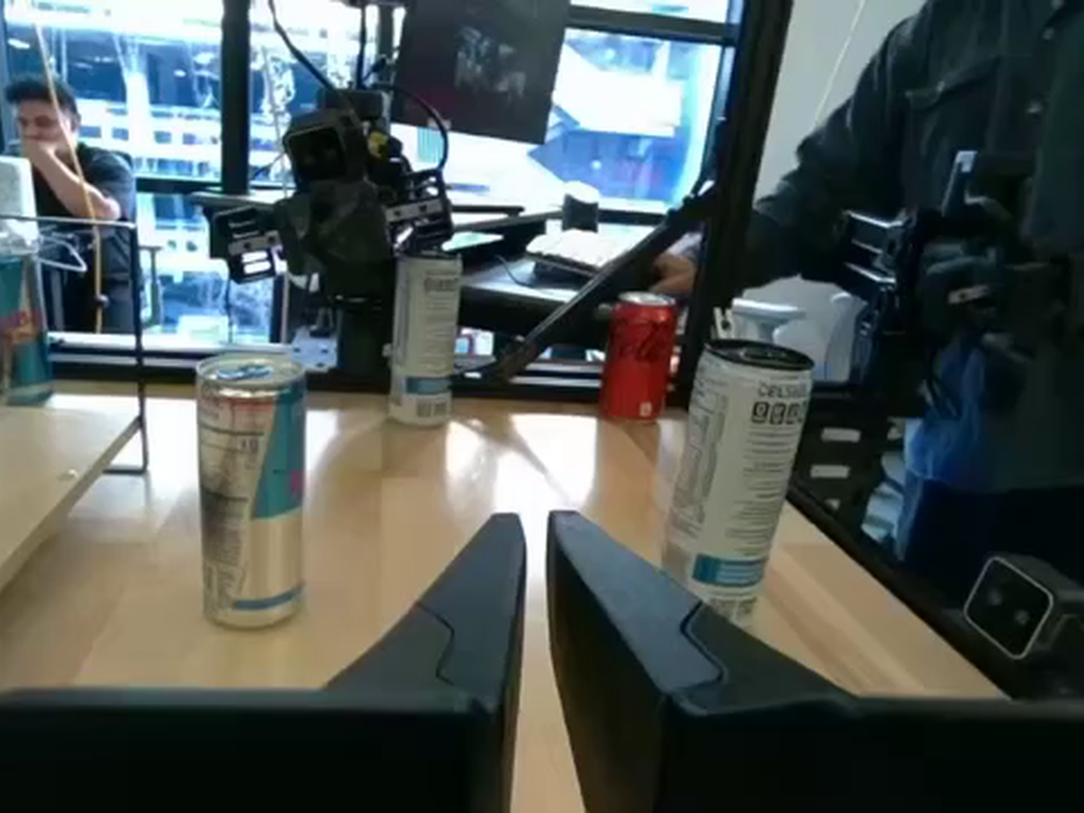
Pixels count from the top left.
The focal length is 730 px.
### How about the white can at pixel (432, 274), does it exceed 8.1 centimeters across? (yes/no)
no

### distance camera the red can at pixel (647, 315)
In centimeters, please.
The distance from the camera to the red can at pixel (647, 315) is 70 centimeters.

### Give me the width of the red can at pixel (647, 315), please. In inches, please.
The width across the red can at pixel (647, 315) works out to 2 inches.

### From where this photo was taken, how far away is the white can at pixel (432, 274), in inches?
The white can at pixel (432, 274) appears at a camera distance of 25 inches.

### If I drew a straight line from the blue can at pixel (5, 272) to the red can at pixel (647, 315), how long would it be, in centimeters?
The vector from the blue can at pixel (5, 272) to the red can at pixel (647, 315) has a length of 57 centimeters.

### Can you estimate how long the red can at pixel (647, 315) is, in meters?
Based on the photo, the length of the red can at pixel (647, 315) is estimated at 0.12 meters.

